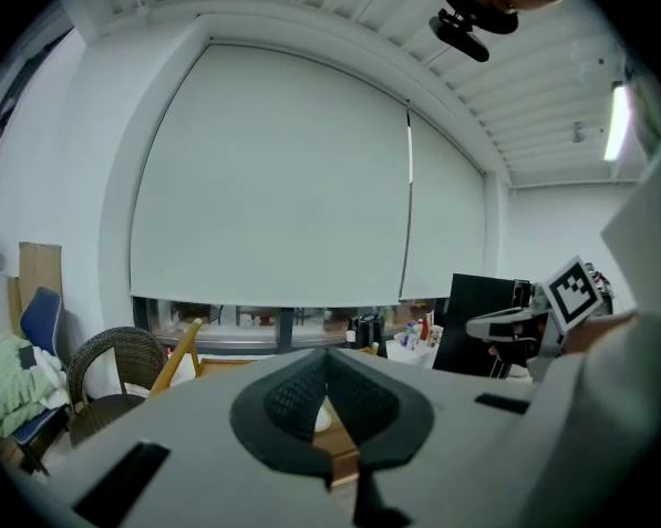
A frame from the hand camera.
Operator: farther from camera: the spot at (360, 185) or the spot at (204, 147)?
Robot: the spot at (360, 185)
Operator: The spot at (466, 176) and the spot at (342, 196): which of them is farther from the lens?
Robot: the spot at (466, 176)
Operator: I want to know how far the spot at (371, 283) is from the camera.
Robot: 1120mm
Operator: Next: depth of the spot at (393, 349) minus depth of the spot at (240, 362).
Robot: 748mm
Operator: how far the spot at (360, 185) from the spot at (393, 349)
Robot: 1262mm
